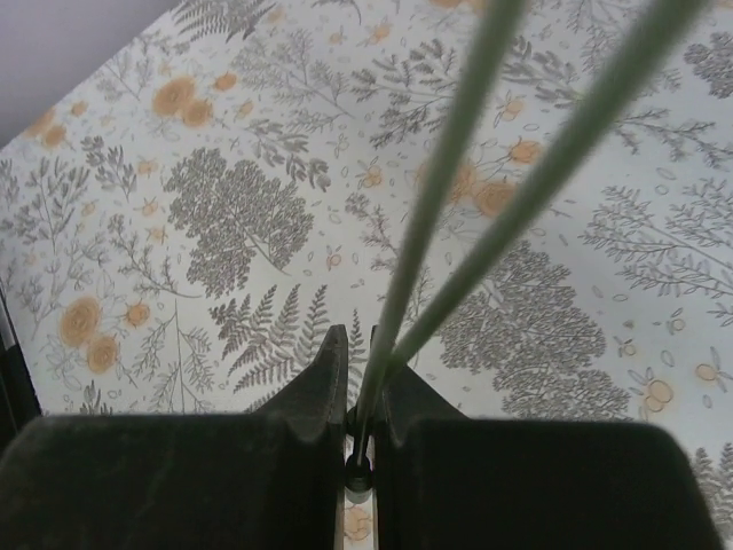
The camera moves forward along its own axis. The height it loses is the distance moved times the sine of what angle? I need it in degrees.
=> 63 degrees
